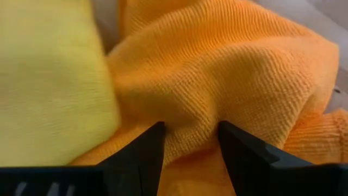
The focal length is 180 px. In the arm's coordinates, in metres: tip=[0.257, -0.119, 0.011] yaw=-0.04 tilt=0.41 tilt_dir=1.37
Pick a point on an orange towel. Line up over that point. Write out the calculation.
Orange towel: pixel (218, 71)
Going straight down, the gripper lands at: (193, 128)
Gap right in the picture ≈ 0.010 m
Gap up in the picture ≈ 0.032 m
Picture right, in the arm's axes = (cos(yaw), sin(yaw)) = (cos(-0.04), sin(-0.04)) = (0.999, -0.040)
Picture up, in the arm's axes = (-sin(yaw), cos(yaw)) = (0.040, 0.999)
Move = gap right × picture right + gap up × picture up = 0.010 × (0.999, -0.040) + 0.032 × (0.040, 0.999) = (0.011, 0.032) m
New position = tip + move = (0.257, -0.119) + (0.011, 0.032) = (0.268, -0.087) m
Distance to move = √(0.011² + 0.032²) = 0.034 m
Lined up before moving (within 0.02 m)? 0.034 ≥ 0.02, so no
